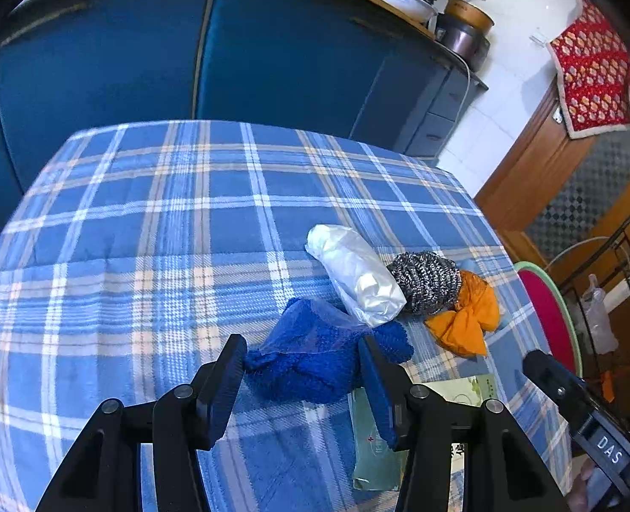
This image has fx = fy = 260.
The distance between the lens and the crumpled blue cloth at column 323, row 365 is 107 mm.
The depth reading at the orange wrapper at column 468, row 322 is 164 mm.
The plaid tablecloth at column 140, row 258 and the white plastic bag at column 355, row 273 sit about 131 mm from each other.
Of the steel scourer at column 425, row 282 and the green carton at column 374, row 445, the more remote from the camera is the steel scourer.
